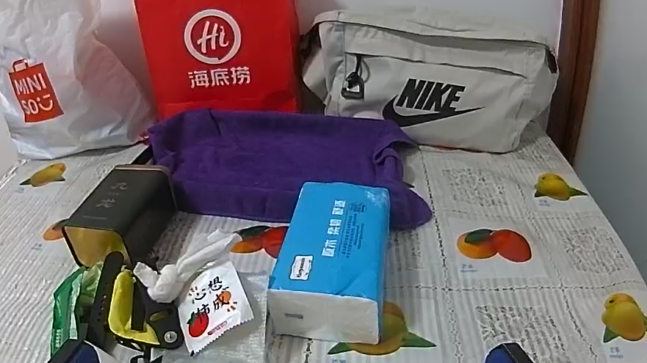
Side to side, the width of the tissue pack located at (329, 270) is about 9cm.
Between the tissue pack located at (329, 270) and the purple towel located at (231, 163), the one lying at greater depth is the purple towel.
